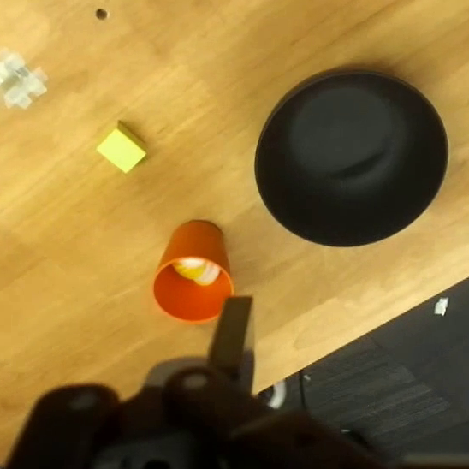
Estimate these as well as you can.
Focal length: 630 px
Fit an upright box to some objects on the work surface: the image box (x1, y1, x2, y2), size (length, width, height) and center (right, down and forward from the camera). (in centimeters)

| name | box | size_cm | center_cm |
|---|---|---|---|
| black bowl | [255, 70, 448, 246] | [16.9, 14.9, 5.3] | [10.7, -7.2, 58.0] |

